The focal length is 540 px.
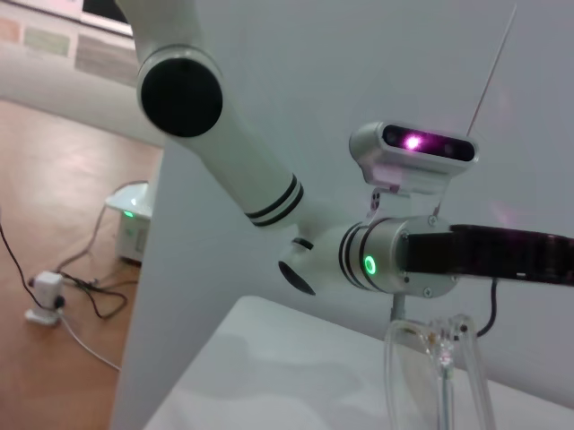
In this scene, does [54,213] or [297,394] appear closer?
[297,394]

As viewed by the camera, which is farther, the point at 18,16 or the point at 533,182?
the point at 18,16

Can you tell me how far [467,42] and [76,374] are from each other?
132.4 cm

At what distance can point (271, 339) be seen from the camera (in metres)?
0.673

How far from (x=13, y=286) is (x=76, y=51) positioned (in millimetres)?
2769

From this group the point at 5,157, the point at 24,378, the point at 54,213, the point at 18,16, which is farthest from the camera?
the point at 18,16

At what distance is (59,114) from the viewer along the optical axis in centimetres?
321.2

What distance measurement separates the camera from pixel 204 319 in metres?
0.814

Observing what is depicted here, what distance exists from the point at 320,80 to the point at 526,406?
1.610 ft

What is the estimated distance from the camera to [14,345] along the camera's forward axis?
1.524 metres

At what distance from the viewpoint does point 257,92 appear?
70.2 cm

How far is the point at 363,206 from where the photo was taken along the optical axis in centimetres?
72.2

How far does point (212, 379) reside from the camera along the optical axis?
22.78 inches

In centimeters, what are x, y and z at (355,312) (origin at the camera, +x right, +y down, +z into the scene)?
(8.8, 13.4, 76.5)

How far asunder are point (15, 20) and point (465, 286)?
4.409 meters

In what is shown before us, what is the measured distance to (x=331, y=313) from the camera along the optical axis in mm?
773

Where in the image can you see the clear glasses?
(438, 377)

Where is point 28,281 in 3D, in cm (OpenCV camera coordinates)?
(-85.6, 20.8, 177.2)
